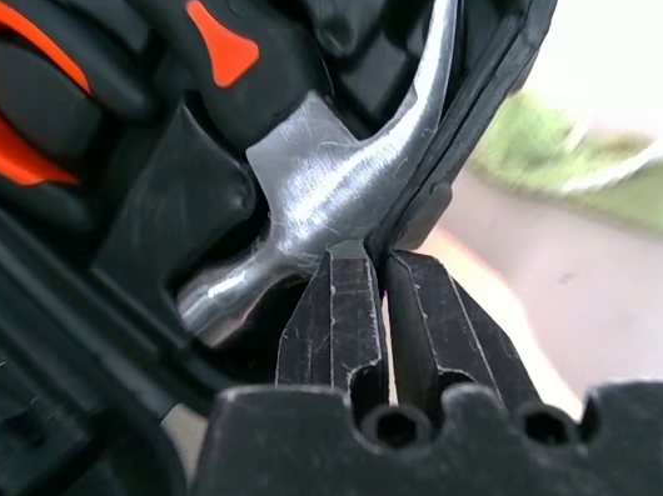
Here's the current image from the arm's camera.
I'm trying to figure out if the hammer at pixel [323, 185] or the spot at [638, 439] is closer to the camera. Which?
The spot at [638, 439], I think.

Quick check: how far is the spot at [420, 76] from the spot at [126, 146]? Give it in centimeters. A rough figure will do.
That's roughly 10 centimeters.

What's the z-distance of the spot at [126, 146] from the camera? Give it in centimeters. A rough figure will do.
Depth: 16 centimeters.

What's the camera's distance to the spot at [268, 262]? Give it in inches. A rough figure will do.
Roughly 5 inches.

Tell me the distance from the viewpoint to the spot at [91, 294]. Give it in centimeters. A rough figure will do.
Depth: 15 centimeters.

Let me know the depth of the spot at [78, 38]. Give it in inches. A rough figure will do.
It's roughly 5 inches from the lens.

